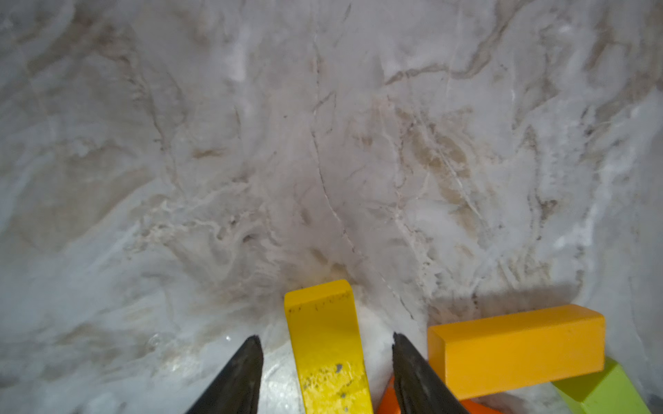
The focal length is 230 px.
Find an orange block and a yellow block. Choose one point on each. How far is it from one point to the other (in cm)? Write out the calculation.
Orange block: pixel (516, 350), depth ≈ 11.6 cm
Yellow block: pixel (323, 315), depth ≈ 10.1 cm
Difference in the image plane ≈ 9.9 cm
Depth difference = 11.6 - 10.1 = 1.5 cm
Distance = √(difference in the image plane² + depth difference²) = √(9.9² + 1.5²) = 10.0 cm
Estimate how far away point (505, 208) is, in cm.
12.6
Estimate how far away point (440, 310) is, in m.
0.12
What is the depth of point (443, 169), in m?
0.12
